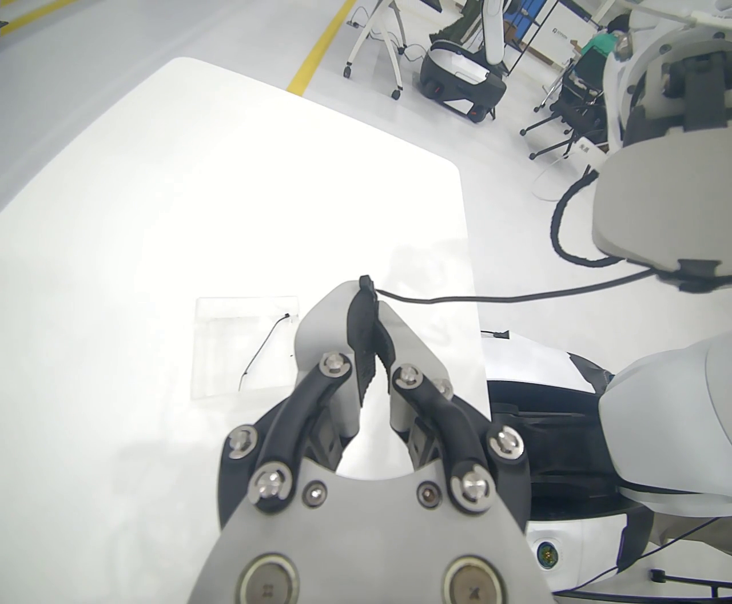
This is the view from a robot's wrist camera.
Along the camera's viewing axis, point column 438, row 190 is 0.531 m out.
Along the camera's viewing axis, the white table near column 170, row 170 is 0.343 m out.
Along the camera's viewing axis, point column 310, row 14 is 2.214 m out.
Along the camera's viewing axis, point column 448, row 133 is 2.031 m out.
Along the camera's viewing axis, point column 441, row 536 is 0.052 m out.
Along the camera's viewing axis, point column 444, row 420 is 0.075 m out.
